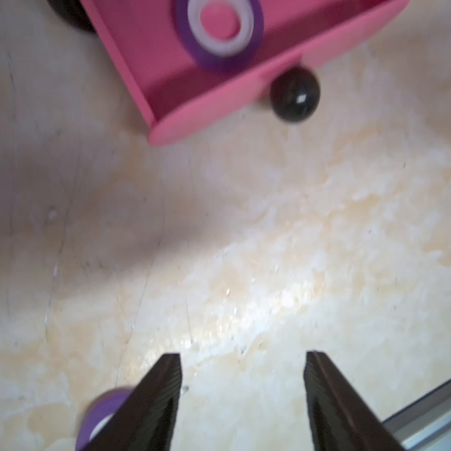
Operator: Which direction would be a mistaken instruction for sliding from the black knob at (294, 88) over to the purple tape roll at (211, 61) in this image, right or left?
Robot: right
Operator: In a swap of the black knob and the purple tape roll, is the purple tape roll's trip across the image toward the left or right?
Robot: right
